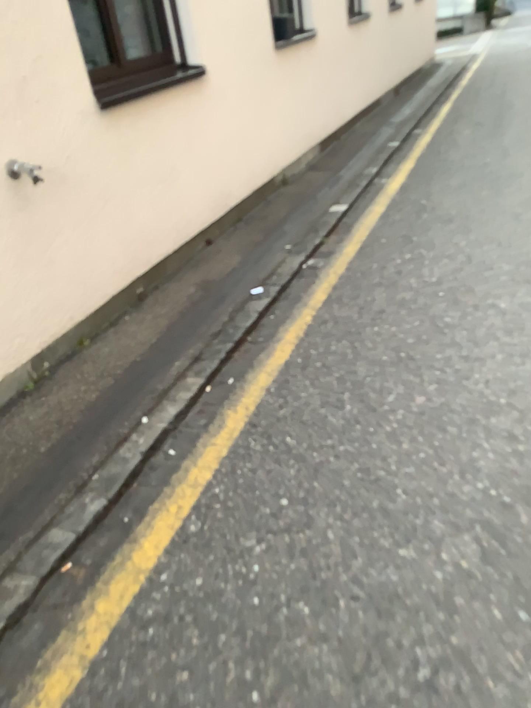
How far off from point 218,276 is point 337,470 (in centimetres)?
188

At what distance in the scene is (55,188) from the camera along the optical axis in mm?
2590

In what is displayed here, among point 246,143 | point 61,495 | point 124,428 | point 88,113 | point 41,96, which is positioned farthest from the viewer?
point 246,143

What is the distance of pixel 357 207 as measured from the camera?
450cm

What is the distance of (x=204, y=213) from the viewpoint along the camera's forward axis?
13.0ft

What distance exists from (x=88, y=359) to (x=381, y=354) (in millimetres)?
1354

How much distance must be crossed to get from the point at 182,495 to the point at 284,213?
308 centimetres

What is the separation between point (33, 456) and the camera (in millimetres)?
2125

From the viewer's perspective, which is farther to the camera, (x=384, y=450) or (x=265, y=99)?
(x=265, y=99)

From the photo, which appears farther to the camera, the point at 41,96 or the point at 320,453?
the point at 41,96

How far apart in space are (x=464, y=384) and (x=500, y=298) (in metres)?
0.78

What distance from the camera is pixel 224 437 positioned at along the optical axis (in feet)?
7.09

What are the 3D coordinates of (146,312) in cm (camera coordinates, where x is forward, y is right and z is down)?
(315, -64, -18)

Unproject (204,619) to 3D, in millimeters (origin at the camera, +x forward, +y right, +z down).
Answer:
(1473, -152, 696)

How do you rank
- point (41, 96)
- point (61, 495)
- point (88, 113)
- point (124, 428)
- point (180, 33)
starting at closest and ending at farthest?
point (61, 495)
point (124, 428)
point (41, 96)
point (88, 113)
point (180, 33)

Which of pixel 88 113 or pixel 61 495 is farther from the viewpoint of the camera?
pixel 88 113

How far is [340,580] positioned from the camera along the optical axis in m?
1.51

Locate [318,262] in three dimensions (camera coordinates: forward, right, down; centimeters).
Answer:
(361, 34, -52)

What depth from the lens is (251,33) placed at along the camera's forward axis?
176 inches

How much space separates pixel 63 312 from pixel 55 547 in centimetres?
128

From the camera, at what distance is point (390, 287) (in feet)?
10.2

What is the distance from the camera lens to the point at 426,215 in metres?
4.08

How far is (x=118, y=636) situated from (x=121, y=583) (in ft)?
0.55
